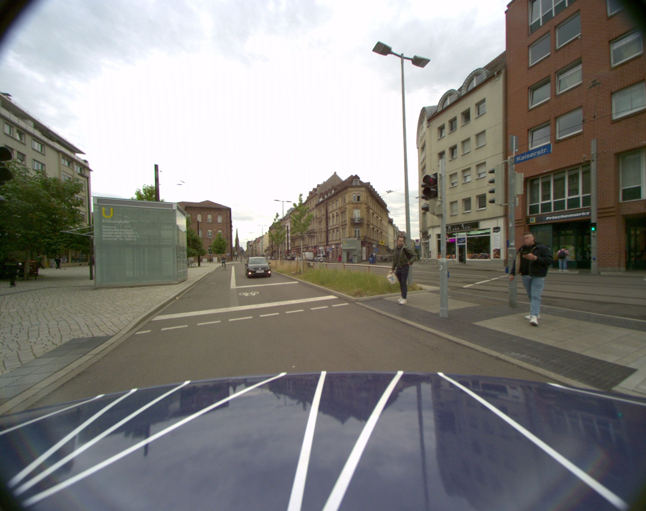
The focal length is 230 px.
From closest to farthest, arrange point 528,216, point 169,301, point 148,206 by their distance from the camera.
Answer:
point 169,301 < point 148,206 < point 528,216

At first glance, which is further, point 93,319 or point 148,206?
point 148,206

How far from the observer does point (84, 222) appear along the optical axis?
18430mm

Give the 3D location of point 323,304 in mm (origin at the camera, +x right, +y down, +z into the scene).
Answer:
(-21, 1515, 7421)

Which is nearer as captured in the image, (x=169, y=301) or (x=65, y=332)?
(x=65, y=332)

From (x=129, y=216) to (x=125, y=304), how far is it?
5.69m

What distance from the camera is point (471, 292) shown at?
9000mm

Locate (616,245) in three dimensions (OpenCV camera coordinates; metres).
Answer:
(18.16, -0.78, 14.10)

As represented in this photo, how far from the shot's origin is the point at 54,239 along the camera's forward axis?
15150 mm

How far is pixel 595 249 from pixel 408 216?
15136mm

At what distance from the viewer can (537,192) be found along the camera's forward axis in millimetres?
20576

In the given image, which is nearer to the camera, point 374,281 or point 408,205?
point 408,205

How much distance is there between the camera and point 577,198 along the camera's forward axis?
16.0 metres

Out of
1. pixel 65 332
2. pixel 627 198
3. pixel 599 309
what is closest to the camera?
pixel 65 332

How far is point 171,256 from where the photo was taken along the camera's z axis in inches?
471

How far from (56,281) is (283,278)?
51.0ft

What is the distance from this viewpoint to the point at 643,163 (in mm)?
13331

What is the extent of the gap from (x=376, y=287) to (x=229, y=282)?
10.3m

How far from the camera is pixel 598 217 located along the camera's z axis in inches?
577

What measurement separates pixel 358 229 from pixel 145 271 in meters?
38.9

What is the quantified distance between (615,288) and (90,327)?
17.8 metres

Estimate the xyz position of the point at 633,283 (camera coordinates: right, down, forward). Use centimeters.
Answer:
(1431, 119, 1049)

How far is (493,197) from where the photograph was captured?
582 cm
